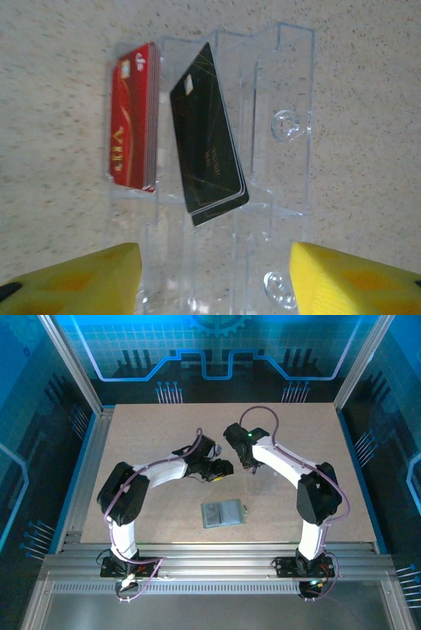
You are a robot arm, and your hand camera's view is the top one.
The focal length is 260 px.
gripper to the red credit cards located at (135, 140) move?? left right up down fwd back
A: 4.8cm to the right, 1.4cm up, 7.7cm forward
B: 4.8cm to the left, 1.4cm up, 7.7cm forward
B
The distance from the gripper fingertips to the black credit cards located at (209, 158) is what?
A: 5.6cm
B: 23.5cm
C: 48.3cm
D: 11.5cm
A
